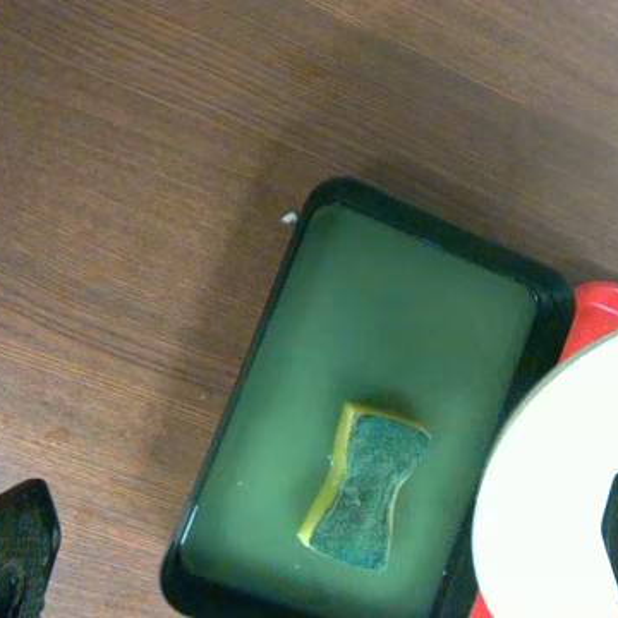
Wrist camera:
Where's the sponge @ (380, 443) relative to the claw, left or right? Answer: Right!
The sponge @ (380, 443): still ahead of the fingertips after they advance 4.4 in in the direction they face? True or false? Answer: true
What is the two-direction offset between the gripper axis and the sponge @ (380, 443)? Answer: 1.1 in to the right, 6.0 in down
